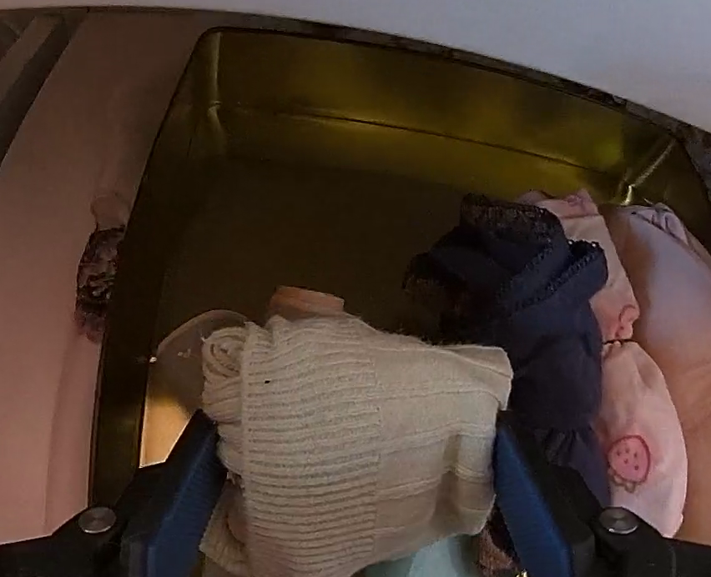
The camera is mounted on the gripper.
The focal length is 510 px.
Between the point at (170, 207) and the point at (265, 476), the more distant from the lens is the point at (170, 207).
Along the camera's viewing axis, the point at (590, 368) is 6.0 inches out.
Between the point at (130, 206) and the point at (637, 163), the nearer to the camera turns out to be the point at (130, 206).
The point at (664, 8) is at a depth of 2.6 inches.
From the look of it, the point at (217, 53) is 8.7 inches from the camera.
